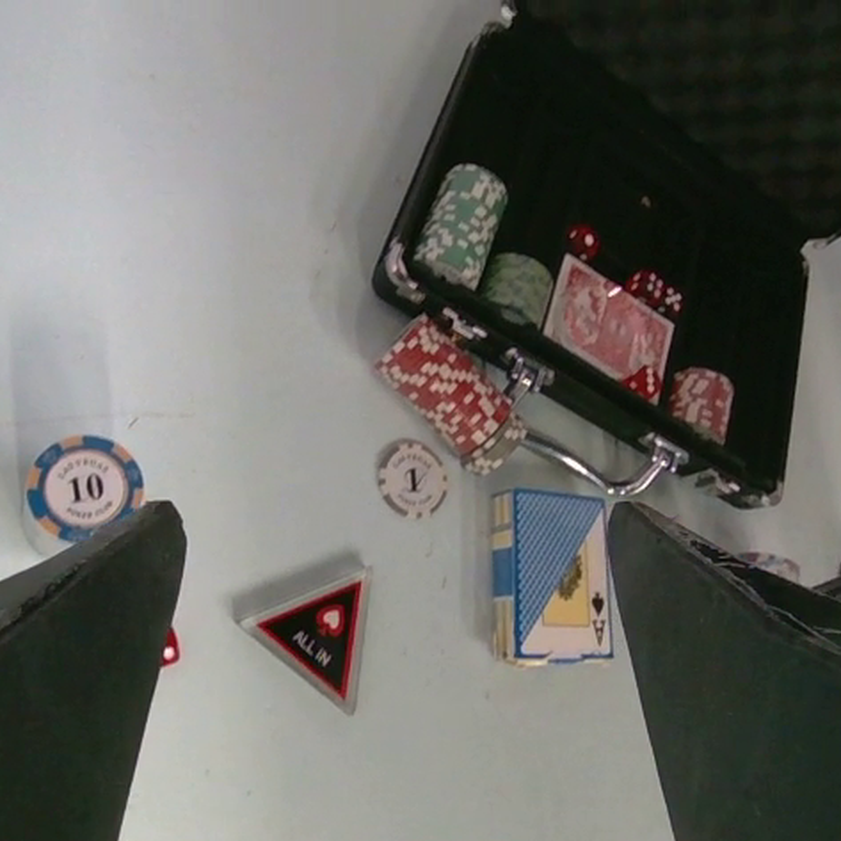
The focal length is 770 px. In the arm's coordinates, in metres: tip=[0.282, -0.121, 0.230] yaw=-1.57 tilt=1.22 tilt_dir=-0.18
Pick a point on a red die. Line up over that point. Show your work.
Red die: pixel (580, 235)
Where the gripper would land: (176, 599)
Gap right in the picture ≈ 0.221 m
Gap up in the picture ≈ 0.224 m
Picture right, in the arm's axes = (cos(yaw), sin(yaw)) = (cos(-1.57), sin(-1.57)) = (0.001, -1.000)
Picture up, in the arm's axes = (-sin(yaw), cos(yaw)) = (1.000, 0.001)
Move = gap right × picture right + gap up × picture up = 0.221 × (0.001, -1.000) + 0.224 × (1.000, 0.001) = (0.224, -0.221) m
New position = tip + move = (0.282, -0.121) + (0.224, -0.221) = (0.506, -0.342) m
Distance to move = √(0.224² + (-0.221)²) = 0.315 m
Lined up already (within 0.02 m)? 0.315 ≥ 0.02, so no
